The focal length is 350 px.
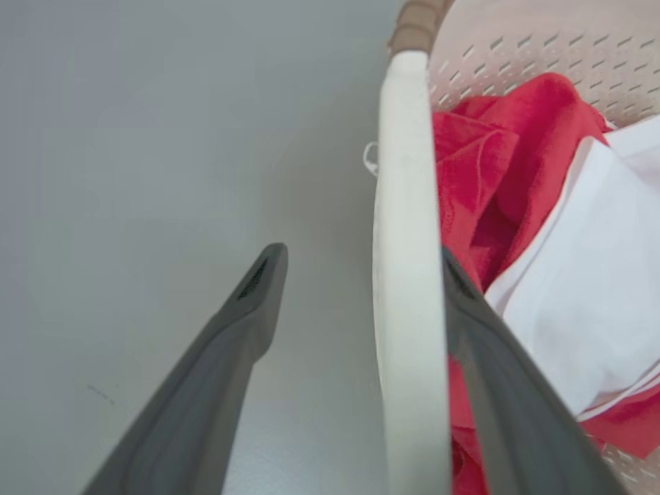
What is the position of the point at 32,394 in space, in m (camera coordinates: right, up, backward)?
(-0.169, -0.084, -0.197)

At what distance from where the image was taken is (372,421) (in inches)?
8.25

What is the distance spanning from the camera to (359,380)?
211 millimetres

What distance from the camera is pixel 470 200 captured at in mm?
120

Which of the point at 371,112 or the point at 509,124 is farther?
the point at 371,112

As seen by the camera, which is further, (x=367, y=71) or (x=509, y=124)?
(x=367, y=71)

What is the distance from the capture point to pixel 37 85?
20.7 centimetres

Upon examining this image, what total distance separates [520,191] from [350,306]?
0.12 meters

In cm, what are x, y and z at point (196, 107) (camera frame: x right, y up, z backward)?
(-8.3, 8.7, -21.3)

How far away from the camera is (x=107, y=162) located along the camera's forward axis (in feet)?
0.68

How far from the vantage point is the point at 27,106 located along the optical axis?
0.21m

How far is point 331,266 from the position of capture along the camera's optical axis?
213mm

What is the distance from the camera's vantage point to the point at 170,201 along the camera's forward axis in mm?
209

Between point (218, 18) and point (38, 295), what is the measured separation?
7.92 inches

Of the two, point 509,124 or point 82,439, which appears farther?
point 82,439

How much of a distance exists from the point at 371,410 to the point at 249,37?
0.811ft

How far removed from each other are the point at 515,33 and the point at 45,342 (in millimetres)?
281

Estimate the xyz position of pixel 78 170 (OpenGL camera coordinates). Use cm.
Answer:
(-15.0, 4.6, -20.6)

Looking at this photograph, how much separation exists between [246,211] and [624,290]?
19.8cm

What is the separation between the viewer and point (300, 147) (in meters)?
0.22

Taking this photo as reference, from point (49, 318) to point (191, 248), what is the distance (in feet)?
0.29
